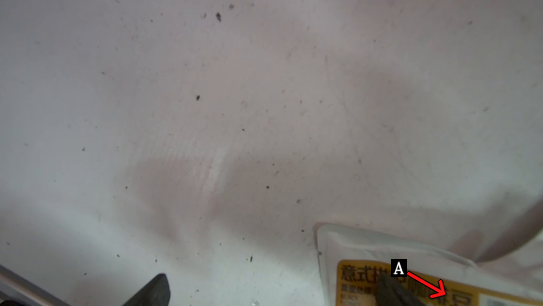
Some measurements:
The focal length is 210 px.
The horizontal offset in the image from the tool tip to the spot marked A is 7.3 cm right.
